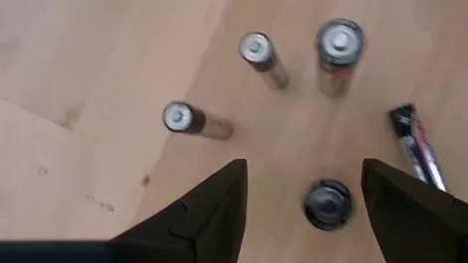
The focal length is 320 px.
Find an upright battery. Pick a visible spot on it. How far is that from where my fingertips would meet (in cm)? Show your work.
Where the fingertips would meet: at (310, 175), depth ≈ 11.0 cm
Upright battery: at (326, 203), depth ≈ 8.8 cm
Forward = object depth - fingertip depth = 8.8 - 11.0 = -2.2 cm
Right of the fingertips ≈ 0.2 cm
Down from the fingertips ≈ 0.4 cm
Straight-line distance = √(forward² + right² + down²) = √((-2.2)² + 0.2² + 0.4²) = 2.2 cm
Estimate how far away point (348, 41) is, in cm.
9.3
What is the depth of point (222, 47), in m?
0.150
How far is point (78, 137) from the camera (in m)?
0.155
